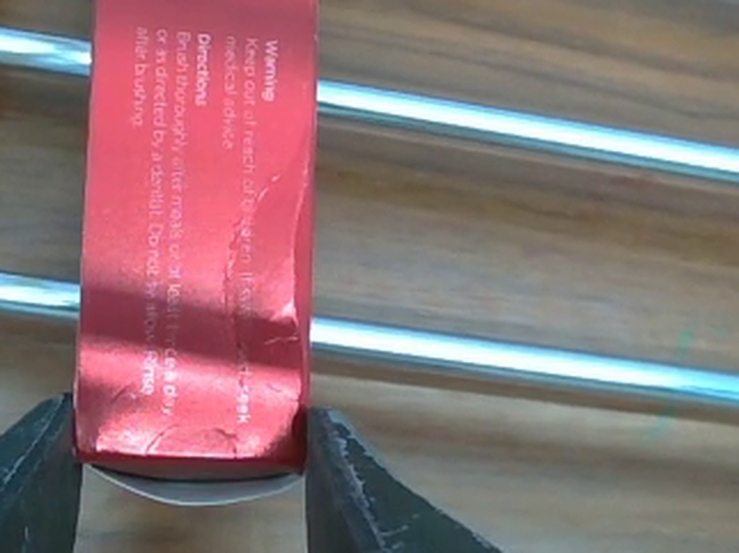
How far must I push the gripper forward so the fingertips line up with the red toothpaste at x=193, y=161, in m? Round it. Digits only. 0.03
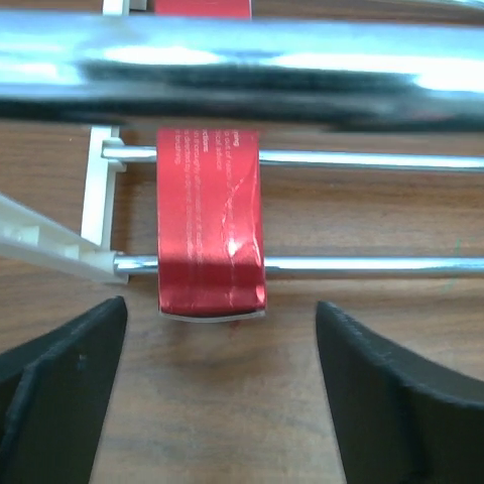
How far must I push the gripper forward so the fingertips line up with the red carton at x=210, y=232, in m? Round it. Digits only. 0.02
